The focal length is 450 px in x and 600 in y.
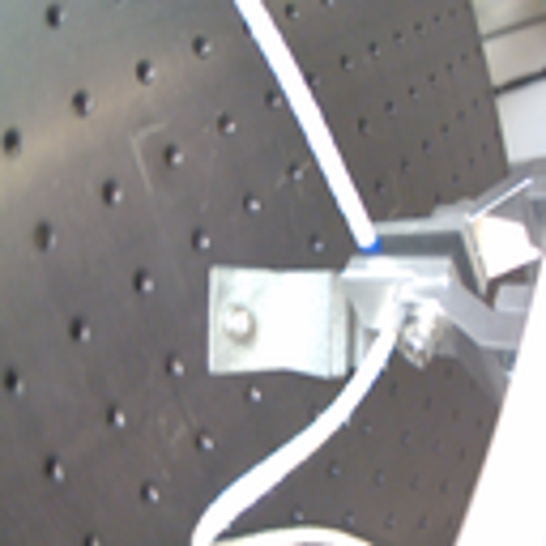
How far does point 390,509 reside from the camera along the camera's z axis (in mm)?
222

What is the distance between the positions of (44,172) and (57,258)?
20mm

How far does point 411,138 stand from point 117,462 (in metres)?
0.187

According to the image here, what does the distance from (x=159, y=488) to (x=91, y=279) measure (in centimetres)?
5.9

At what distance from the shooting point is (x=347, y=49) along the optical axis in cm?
20.4

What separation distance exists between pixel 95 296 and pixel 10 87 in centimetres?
5.6

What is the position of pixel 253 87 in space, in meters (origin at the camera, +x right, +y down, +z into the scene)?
(-0.006, -0.056, 0.172)

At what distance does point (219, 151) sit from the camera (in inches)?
6.41

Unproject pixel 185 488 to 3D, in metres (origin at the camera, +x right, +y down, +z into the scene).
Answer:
(-0.030, 0.057, 0.154)

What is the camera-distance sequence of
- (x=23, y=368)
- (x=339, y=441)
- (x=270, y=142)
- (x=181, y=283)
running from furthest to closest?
(x=339, y=441) → (x=270, y=142) → (x=181, y=283) → (x=23, y=368)

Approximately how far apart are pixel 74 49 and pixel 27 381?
80mm

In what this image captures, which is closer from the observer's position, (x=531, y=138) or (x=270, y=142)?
(x=270, y=142)

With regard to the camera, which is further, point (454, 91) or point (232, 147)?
point (454, 91)

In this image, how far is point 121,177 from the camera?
0.141m

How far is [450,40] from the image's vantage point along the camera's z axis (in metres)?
0.260

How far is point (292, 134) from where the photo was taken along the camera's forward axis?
0.183m

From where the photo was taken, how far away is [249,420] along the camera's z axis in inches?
6.70

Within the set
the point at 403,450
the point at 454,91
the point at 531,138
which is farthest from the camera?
the point at 531,138

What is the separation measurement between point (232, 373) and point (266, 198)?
52 mm

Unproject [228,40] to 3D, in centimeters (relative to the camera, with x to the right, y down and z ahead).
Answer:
(-1.6, -6.8, 16.5)

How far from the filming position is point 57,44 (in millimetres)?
127

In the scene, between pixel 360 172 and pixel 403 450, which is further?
pixel 403 450

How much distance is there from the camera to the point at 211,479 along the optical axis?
0.526ft
